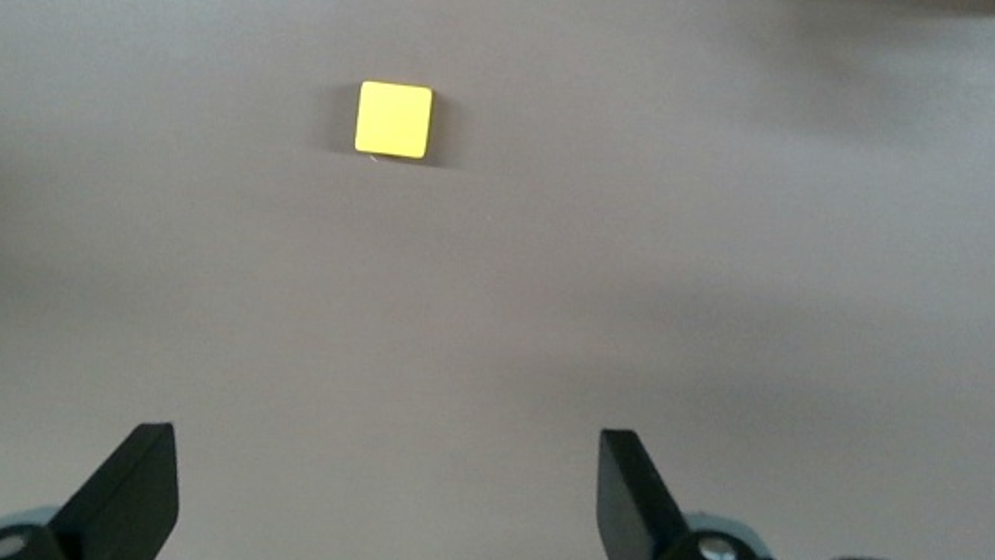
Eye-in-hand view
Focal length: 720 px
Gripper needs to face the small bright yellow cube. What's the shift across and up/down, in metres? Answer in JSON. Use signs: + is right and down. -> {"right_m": -0.020, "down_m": -0.073}
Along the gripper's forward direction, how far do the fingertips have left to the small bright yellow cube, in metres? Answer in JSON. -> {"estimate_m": 0.361}
